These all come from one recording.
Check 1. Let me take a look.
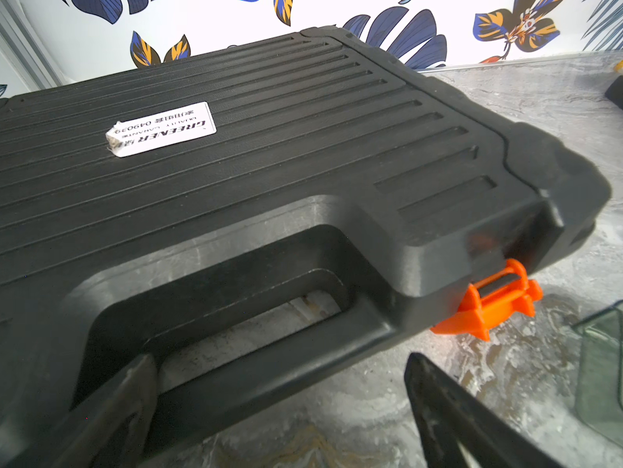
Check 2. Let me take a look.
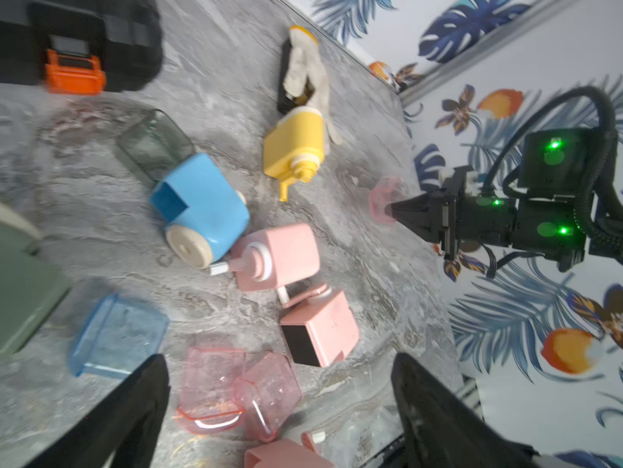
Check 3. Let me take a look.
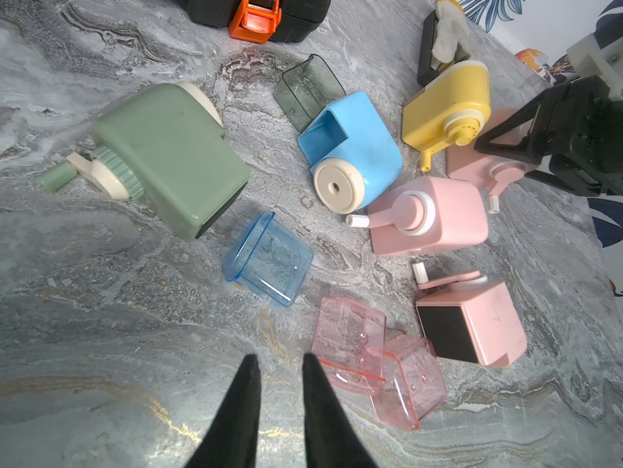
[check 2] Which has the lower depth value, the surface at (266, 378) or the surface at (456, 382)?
the surface at (266, 378)
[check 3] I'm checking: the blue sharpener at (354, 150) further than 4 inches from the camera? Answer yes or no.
yes
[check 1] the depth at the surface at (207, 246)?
4.1 inches
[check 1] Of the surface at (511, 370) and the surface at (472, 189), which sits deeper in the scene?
the surface at (511, 370)
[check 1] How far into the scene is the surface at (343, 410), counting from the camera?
5.4 inches
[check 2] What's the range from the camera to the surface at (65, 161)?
7.7 inches
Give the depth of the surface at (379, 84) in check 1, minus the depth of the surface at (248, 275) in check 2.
-2.3 inches
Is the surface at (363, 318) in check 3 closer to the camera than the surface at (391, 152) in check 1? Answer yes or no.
no
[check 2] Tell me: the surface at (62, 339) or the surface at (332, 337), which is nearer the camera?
the surface at (62, 339)
